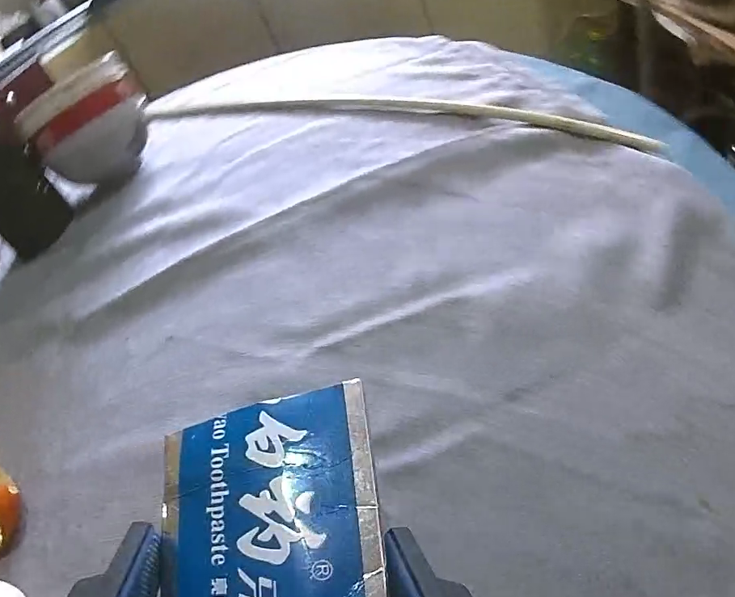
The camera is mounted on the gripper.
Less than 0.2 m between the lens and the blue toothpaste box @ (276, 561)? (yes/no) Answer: yes
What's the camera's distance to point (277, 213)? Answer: ~0.300 m
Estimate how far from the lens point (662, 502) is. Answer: ~0.140 m
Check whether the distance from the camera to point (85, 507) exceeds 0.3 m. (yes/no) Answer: no
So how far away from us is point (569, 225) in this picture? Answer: ~0.237 m
